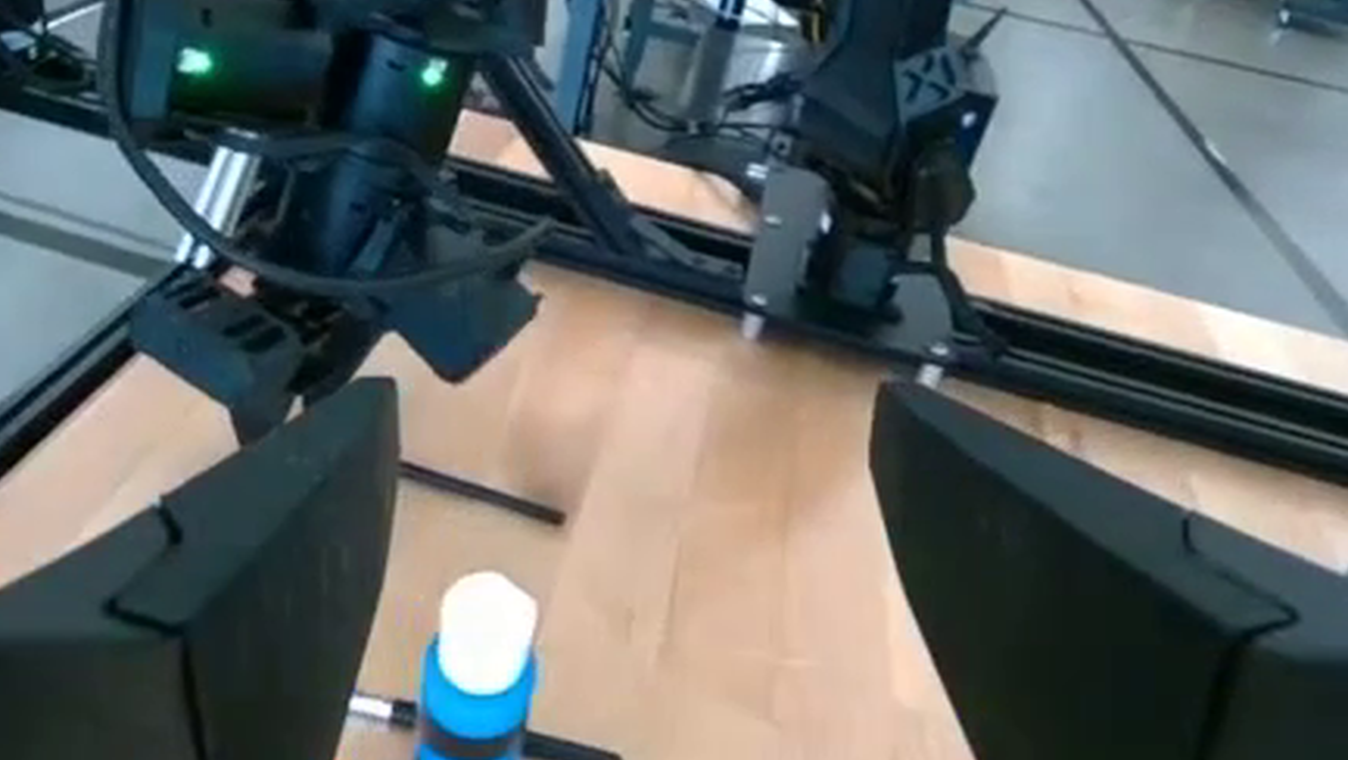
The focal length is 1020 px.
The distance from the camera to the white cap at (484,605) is 28.6 cm.
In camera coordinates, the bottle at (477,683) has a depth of 28.5 cm.
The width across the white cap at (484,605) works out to 2.7 cm.
